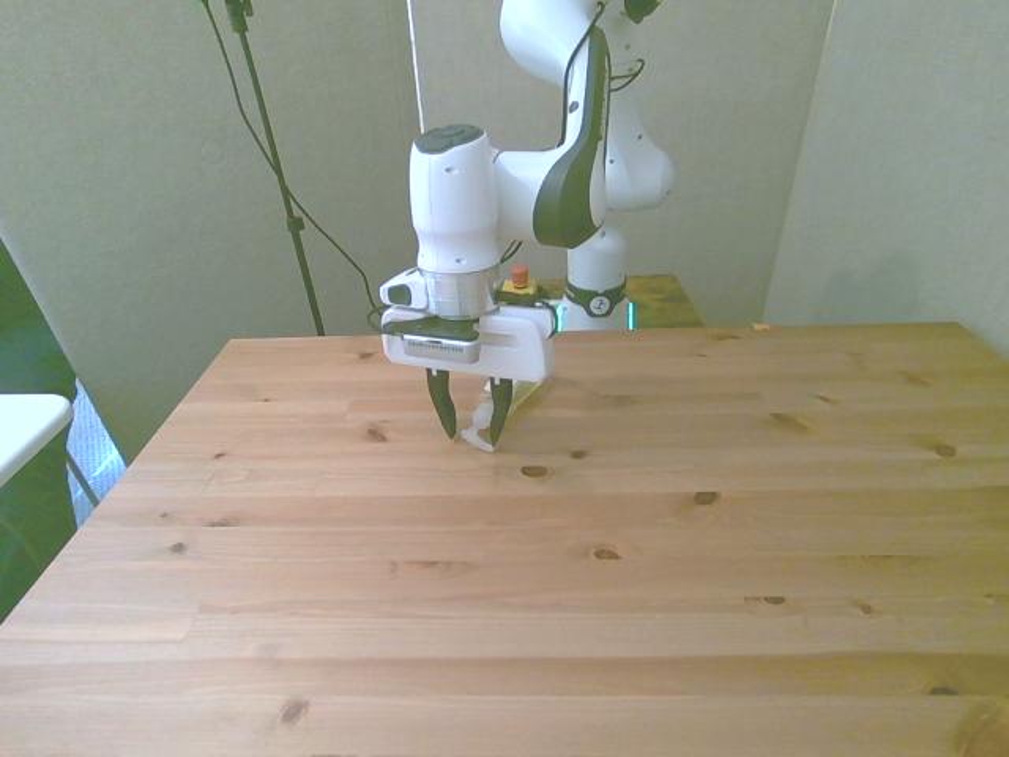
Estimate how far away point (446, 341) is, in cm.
68.9
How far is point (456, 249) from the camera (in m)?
0.611
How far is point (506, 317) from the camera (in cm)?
64.7
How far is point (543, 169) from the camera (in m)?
0.628
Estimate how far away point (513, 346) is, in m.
0.660
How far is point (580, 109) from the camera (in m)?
0.650
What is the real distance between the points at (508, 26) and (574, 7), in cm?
7.8
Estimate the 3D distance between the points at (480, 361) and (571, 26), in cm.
37.8
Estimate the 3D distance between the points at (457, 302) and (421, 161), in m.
0.139
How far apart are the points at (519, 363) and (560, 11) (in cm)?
38.7
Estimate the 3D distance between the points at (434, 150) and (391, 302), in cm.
17.2
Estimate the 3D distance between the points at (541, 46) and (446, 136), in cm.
20.1
